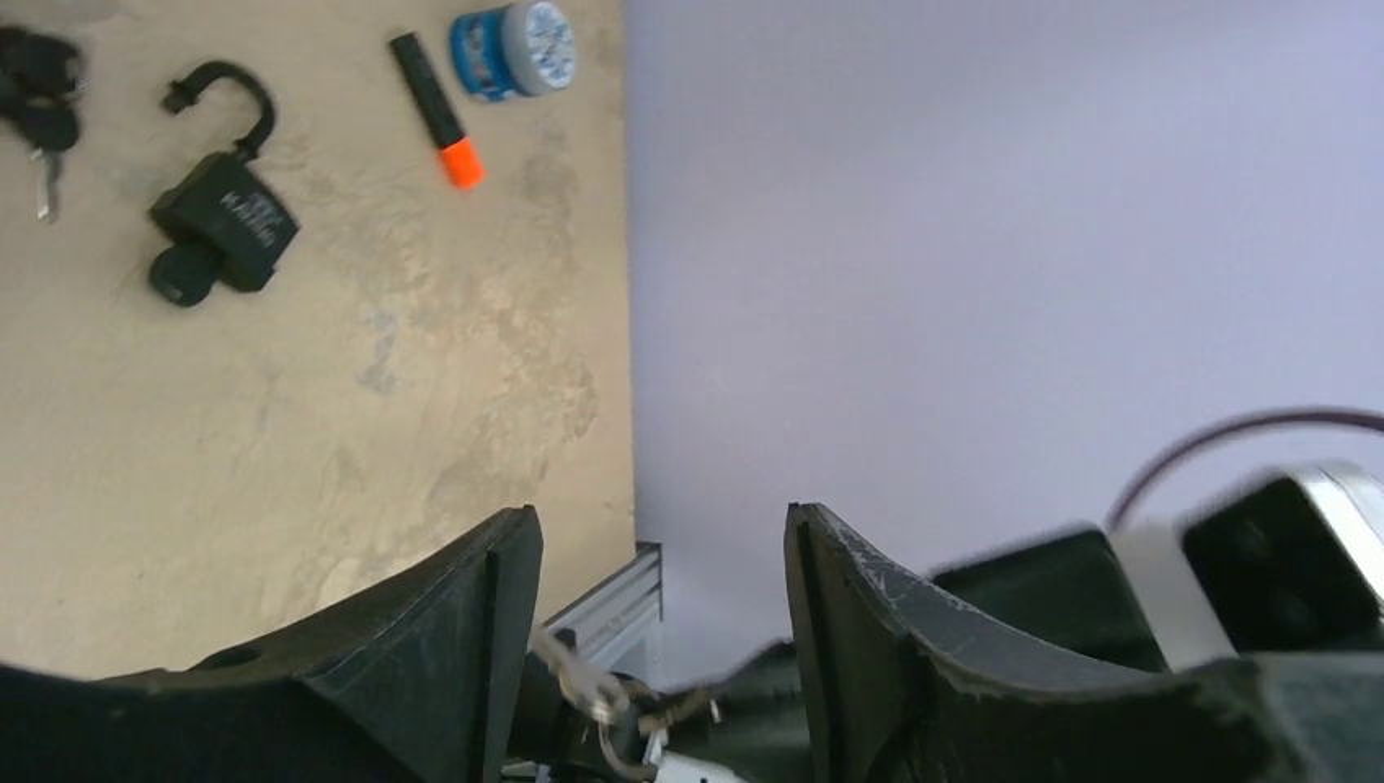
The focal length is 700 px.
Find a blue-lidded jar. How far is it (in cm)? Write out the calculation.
Position in the image: (511, 39)
Edges: (453, 63), (573, 39)
Apparent size = √((573 - 453)² + (63 - 39)²) = 122 px
Real size ≈ 9.0 cm
Distance = focal length × real size / apparent size = 700 × 9.0 / 122 = 51.6 cm
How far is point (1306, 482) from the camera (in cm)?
16.8
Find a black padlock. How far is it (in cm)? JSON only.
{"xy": [222, 219], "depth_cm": 34.1}
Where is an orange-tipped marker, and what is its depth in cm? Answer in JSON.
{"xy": [459, 155], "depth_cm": 50.8}
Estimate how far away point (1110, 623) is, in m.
0.179
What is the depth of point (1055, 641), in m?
0.179
